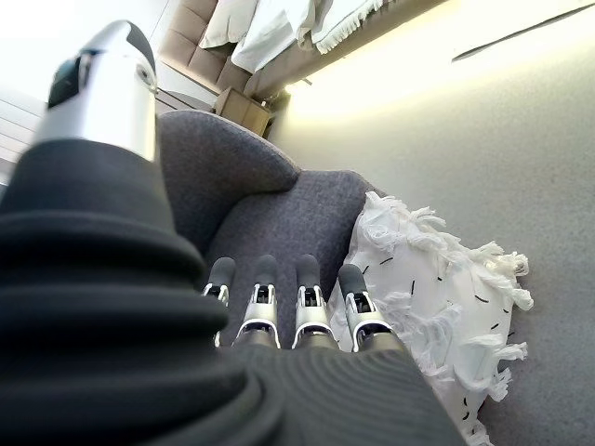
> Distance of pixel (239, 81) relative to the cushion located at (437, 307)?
Around 2.020 m, point to point.
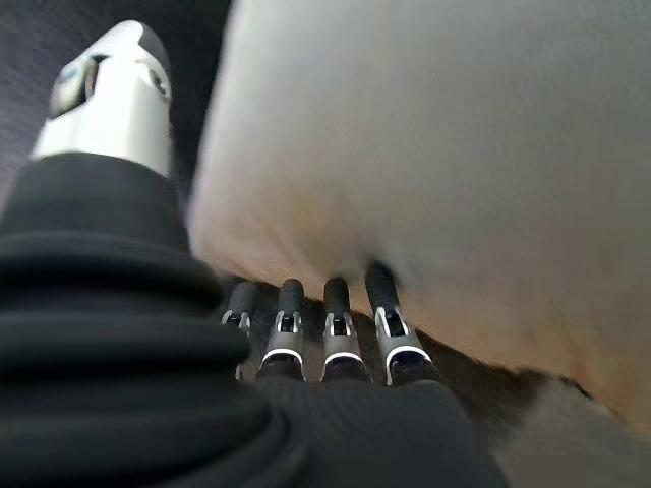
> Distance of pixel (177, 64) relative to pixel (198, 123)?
Around 0.088 m, point to point.
